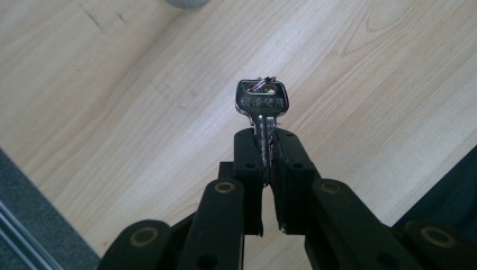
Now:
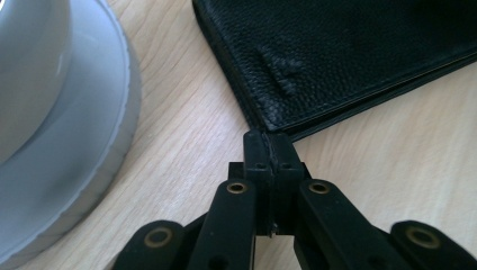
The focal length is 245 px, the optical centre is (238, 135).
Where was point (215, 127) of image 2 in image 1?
out of view
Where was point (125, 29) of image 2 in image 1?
out of view
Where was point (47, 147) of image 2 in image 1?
out of view
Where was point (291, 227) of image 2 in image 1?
on the gripper
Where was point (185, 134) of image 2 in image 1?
out of view
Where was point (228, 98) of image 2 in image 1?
out of view
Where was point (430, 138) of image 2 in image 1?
out of view
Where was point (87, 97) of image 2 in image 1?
out of view
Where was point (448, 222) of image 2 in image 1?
out of view
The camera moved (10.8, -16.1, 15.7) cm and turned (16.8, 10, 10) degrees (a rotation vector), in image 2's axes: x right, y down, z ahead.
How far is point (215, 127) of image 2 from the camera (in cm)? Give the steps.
In image 1: out of view, so can't triangulate
Estimated depth ≈ 12.5 cm
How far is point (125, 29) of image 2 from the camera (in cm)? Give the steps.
In image 1: out of view, so can't triangulate
Estimated depth ≈ 14.0 cm
